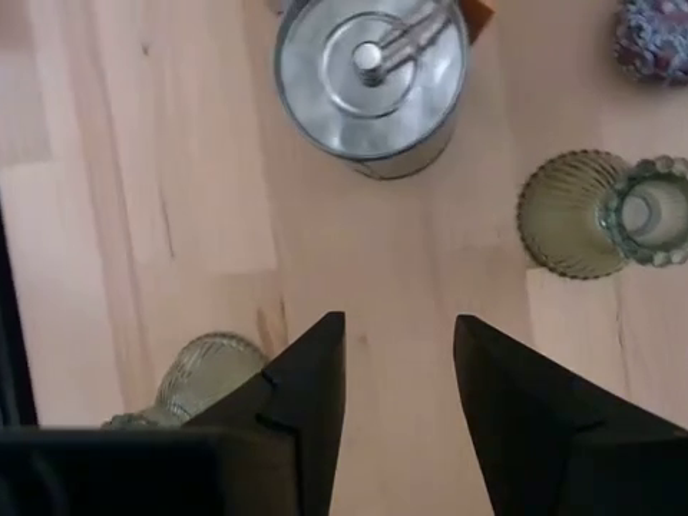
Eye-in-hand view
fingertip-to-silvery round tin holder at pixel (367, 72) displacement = 0.008 m left, then 0.059 m up, then 0.091 m forward
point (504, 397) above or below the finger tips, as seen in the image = below
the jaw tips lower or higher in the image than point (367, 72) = lower
